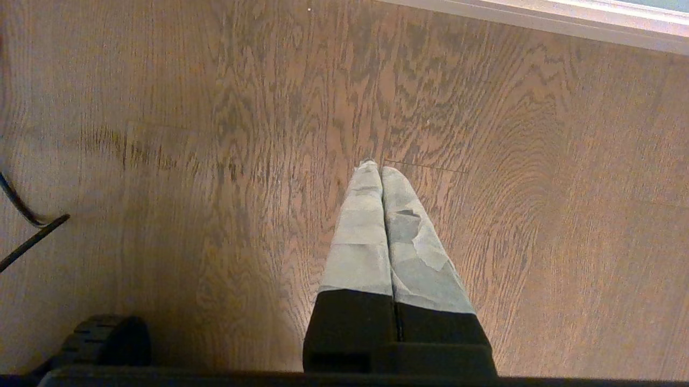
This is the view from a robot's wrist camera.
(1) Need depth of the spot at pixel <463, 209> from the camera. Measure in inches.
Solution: 22.1 in
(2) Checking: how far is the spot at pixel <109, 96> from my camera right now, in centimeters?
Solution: 51.7 cm
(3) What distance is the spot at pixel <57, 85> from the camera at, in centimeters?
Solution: 51.3 cm
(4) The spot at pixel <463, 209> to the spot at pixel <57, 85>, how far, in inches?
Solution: 25.7 in
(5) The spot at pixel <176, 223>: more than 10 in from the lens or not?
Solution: yes
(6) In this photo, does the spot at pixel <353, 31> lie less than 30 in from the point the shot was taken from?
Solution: yes
